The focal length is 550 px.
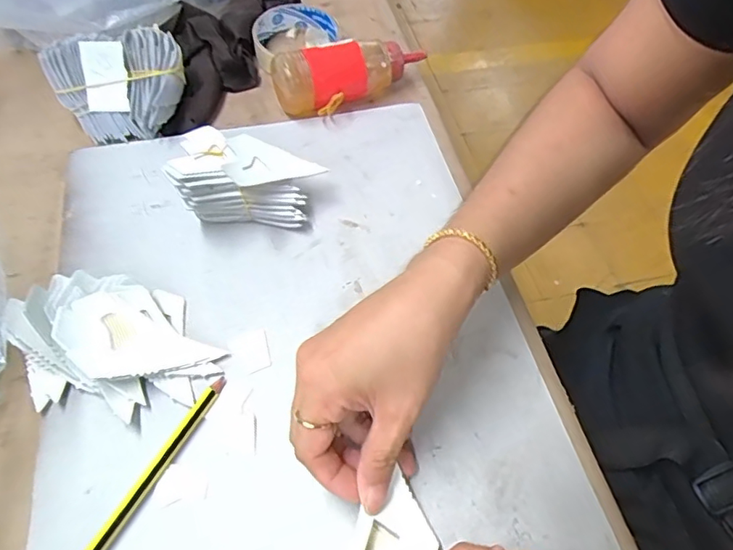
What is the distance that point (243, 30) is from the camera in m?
0.52

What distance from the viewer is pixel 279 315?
14.59 inches

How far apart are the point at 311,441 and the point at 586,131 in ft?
0.81

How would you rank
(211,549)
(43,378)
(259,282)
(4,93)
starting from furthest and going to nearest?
(4,93), (259,282), (43,378), (211,549)

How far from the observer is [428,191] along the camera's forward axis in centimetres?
43.6

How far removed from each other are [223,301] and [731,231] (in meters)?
0.29

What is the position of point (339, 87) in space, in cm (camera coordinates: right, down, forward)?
(-2.3, -15.8, 46.2)

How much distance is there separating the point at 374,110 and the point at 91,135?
238 millimetres

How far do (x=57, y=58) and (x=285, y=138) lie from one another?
7.45 inches

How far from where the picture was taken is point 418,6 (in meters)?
1.97

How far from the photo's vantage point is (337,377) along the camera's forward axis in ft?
0.87

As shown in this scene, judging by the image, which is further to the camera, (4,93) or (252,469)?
(4,93)

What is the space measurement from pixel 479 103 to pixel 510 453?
1.53 metres

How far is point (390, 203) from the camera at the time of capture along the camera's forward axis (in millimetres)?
429

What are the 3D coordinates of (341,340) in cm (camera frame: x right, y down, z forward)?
(-1.3, 3.3, 27.5)

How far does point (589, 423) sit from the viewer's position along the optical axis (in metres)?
0.34

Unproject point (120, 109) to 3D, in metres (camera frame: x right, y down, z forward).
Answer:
(-0.204, -0.138, 0.454)

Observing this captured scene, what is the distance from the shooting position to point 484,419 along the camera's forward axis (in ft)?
1.10

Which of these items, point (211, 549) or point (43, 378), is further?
point (43, 378)

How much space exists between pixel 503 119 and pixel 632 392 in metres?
1.48

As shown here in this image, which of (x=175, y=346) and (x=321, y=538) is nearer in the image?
(x=321, y=538)

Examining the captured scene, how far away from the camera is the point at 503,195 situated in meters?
0.32

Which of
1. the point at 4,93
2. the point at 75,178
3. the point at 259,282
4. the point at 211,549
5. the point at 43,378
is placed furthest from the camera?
the point at 4,93
